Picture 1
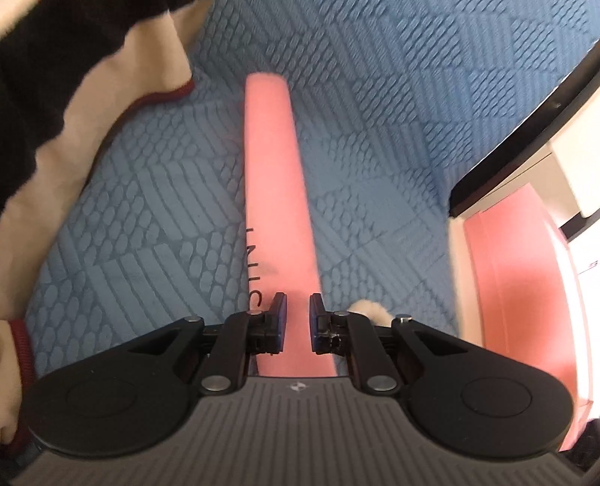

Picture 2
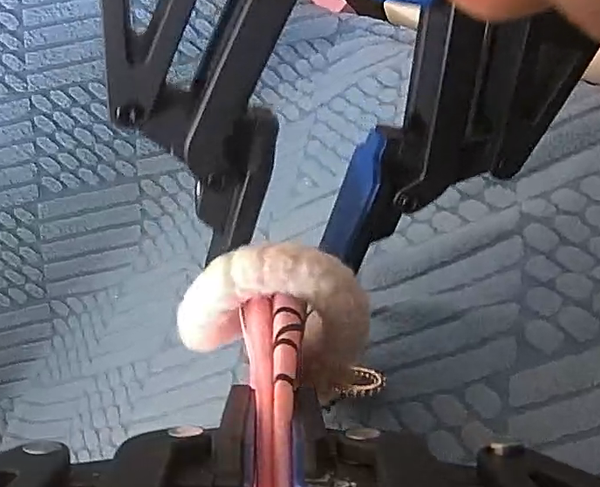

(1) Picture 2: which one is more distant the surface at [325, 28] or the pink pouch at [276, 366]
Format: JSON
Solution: {"estimate": "surface at [325, 28]"}
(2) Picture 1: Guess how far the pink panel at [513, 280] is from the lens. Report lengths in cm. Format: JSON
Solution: {"estimate_cm": 29.1}
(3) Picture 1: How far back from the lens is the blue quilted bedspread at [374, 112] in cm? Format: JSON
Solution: {"estimate_cm": 29.7}
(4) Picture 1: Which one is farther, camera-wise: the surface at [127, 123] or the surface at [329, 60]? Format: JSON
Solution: {"estimate": "surface at [329, 60]"}
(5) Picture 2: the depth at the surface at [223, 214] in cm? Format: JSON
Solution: {"estimate_cm": 18.0}
